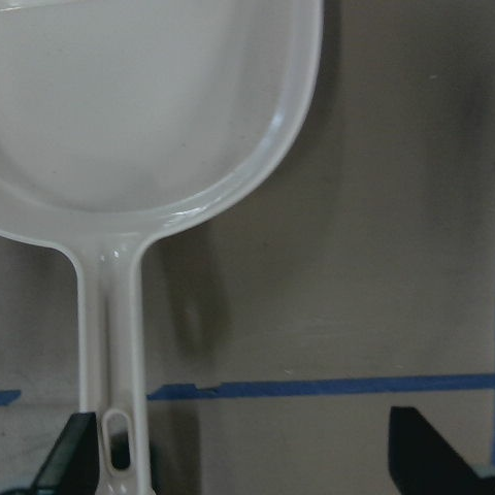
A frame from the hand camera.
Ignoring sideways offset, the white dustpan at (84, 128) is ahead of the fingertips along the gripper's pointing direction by 5 in.
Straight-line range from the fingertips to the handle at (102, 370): 4 in.
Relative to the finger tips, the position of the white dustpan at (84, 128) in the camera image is higher.
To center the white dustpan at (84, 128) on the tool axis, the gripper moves 3 in left and 4 in up.
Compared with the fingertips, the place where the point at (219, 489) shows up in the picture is lower.
